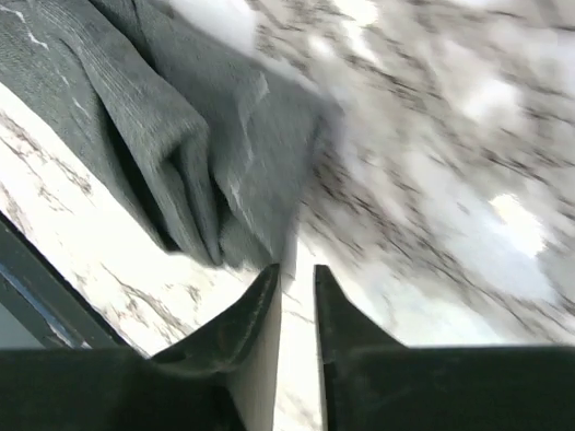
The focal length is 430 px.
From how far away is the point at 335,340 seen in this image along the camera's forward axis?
0.268 ft

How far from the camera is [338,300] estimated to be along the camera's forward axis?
0.350 feet

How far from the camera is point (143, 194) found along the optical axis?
18.4 cm

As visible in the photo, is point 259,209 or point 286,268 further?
point 286,268

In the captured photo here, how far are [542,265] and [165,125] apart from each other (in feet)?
0.461

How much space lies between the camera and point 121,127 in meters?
0.161

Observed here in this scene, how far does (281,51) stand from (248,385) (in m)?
0.116

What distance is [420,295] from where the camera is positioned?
0.178 m

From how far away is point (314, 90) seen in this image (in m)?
0.154

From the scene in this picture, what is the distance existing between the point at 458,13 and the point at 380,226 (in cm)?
8.1

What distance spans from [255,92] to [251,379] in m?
0.109

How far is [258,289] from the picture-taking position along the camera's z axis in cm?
11.7

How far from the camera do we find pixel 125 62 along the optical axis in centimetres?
15.9

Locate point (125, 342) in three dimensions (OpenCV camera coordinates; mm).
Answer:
(-130, 103, 353)

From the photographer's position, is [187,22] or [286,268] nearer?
[187,22]

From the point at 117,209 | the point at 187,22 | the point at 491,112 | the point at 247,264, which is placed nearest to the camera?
the point at 491,112

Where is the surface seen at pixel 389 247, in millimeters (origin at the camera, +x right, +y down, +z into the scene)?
(42, 13, 173)

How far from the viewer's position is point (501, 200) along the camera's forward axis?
0.140 metres

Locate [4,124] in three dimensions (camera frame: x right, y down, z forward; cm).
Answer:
(-16.9, -5.5, 26.6)

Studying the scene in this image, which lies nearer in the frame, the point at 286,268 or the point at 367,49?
the point at 367,49

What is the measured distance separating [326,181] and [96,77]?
94 mm

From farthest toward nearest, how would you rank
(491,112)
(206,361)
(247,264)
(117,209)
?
1. (117,209)
2. (247,264)
3. (491,112)
4. (206,361)
